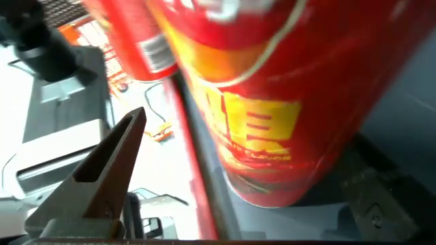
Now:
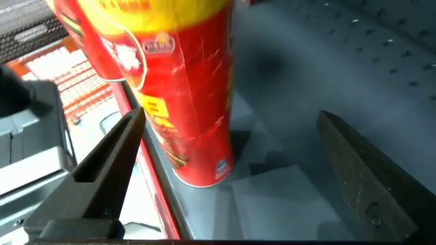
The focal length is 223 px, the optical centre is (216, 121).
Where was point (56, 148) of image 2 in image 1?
[97, 120]
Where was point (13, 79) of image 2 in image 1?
[62, 43]
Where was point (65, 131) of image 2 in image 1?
[108, 102]
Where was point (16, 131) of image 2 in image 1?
[62, 98]
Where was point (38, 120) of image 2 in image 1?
[83, 88]
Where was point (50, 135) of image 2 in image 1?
[93, 107]
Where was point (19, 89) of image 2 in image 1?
[66, 54]
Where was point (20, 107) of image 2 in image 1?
[67, 73]
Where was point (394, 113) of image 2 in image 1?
out of view
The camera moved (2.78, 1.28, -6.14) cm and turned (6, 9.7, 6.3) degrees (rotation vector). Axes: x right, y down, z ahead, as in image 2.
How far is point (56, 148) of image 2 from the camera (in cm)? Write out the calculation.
In image 1: (97, 120)
Lens distortion: small
Without the rotation = (97, 120) rotated by (-6, -9.7, -6.3) degrees = (44, 162)
Parallax in y = 162 − 148 = 14 px
Pixels from centre = 162 − 121 = 41 px
Depth = (focal length × move down − pixels from centre × move ahead) ÷ parallax = (223 × 1.28 − 41 × (-6.14)) ÷ 14 = (285.44 − (-251.74)) ÷ 14 = 537.18 ÷ 14 = 38.4 cm
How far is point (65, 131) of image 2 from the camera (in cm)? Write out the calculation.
In image 1: (108, 102)
Lens distortion: small
Without the rotation = (108, 102) rotated by (-6, -9.7, -6.3) degrees = (57, 140)
Parallax in y = 140 − 131 = 9 px, too small to triangulate
Estimated depth ≈ 44.1 cm
